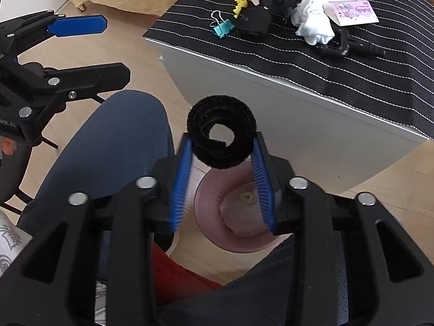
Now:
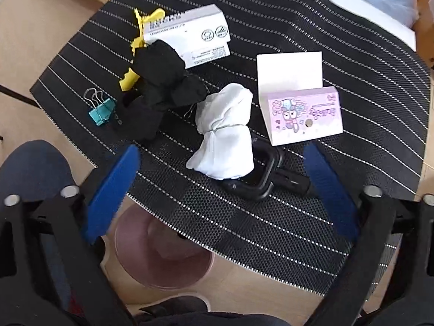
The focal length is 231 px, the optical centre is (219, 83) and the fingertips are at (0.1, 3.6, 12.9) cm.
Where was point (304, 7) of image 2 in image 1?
out of view
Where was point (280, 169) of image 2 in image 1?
[350, 37]
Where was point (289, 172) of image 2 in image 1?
[356, 39]
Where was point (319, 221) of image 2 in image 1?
[382, 72]
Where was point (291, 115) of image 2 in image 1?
[346, 10]
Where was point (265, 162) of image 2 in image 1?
[339, 34]
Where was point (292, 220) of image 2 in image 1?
[365, 72]
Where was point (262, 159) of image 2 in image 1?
[336, 32]
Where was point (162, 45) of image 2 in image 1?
out of view
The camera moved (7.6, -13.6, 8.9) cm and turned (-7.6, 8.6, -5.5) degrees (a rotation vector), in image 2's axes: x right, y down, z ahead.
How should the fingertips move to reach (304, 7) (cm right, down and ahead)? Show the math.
Same point in image 1: out of view, so can't triangulate
Depth ≈ 24.3 cm
Right of the camera ≈ 9.8 cm
Down from the camera ≈ -8.8 cm
Offset = (right, down, depth) - fingertips = (9.8, -8.8, 24.3) - (0.1, 3.6, 12.9) = (9.7, -12.4, 11.4) cm
Is that point where the fingertips would close? no
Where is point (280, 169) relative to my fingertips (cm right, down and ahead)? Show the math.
Same point in image 1: (350, 37)
Lens distortion: too large to triangulate
Depth ≈ 15.8 cm
Right of the camera ≈ 4.5 cm
Down from the camera ≈ 6.4 cm
Offset = (right, down, depth) - fingertips = (4.5, 6.4, 15.8) - (0.1, 3.6, 12.9) = (4.4, 2.8, 2.9) cm
Is that point where the fingertips would close? no
